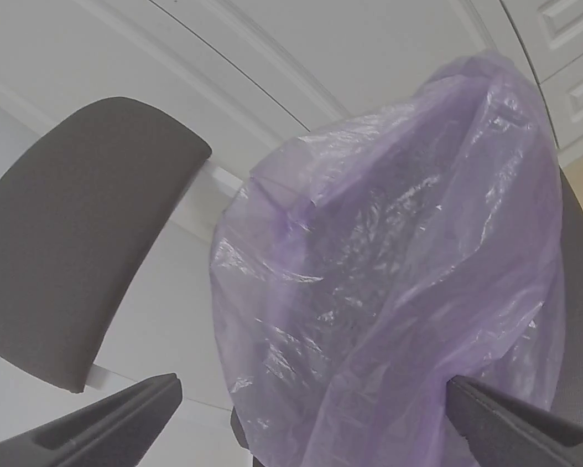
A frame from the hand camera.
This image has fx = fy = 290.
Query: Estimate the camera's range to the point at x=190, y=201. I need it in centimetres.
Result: It's about 63.5 cm away.
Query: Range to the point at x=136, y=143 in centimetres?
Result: It's roughly 36.5 cm from the lens.
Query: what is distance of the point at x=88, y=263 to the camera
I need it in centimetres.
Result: 27.6 cm.
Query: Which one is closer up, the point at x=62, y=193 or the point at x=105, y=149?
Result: That's the point at x=62, y=193.
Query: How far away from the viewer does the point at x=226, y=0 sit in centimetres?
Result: Close to 35.8 cm.
